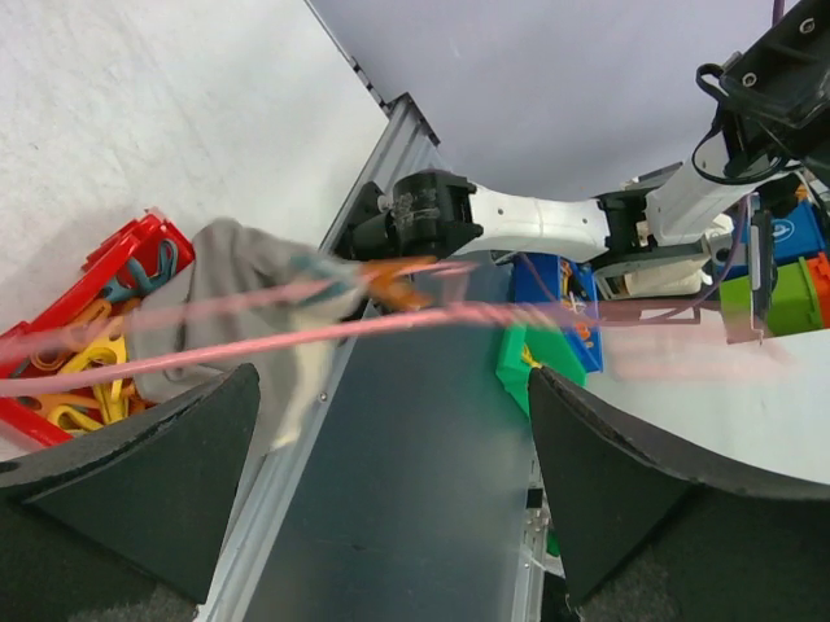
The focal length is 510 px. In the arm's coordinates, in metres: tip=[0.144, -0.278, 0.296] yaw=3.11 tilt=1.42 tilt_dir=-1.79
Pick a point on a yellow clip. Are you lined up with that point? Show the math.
Yellow clip: at (108, 349)
Where the gripper would land, going straight down: (44, 463)
Offset right in the picture ~ 0.001 m
Offset up in the picture ~ 0.064 m
Picture right, in the arm's axes = (cos(yaw), sin(yaw)) = (cos(3.11), sin(3.11)) = (-1.000, 0.032)
Picture up, in the arm's axes = (-sin(yaw), cos(yaw)) = (-0.032, -1.000)
Move = offset right * picture right + offset up * picture up = 0.001 * (-1.000, 0.032) + 0.064 * (-0.032, -1.000) = (-0.003, -0.064) m
Target = tip + move = (0.144, -0.278) + (-0.003, -0.064) = (0.141, -0.342) m
Length of the move = sqrt((-0.003)**2 + (-0.064)**2) = 0.064 m
Lined up (within 0.02 m)? 0.064 >= 0.02, so no
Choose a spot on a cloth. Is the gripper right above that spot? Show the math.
Cloth: at (240, 259)
Where the gripper would land, going straight down: (44, 463)
Offset right in the picture ~ 0.059 m
Offset up in the picture ~ 0.145 m
Picture right, in the arm's axes = (cos(yaw), sin(yaw)) = (cos(3.11), sin(3.11)) = (-1.000, 0.032)
Picture up, in the arm's axes = (-sin(yaw), cos(yaw)) = (-0.032, -1.000)
Move = offset right * picture right + offset up * picture up = 0.059 * (-1.000, 0.032) + 0.145 * (-0.032, -1.000) = (-0.064, -0.143) m
Target = tip + move = (0.144, -0.278) + (-0.064, -0.143) = (0.080, -0.421) m
Length of the move = sqrt((-0.064)**2 + (-0.143)**2) = 0.157 m
Lined up (within 0.02 m)? 0.157 >= 0.02, so no
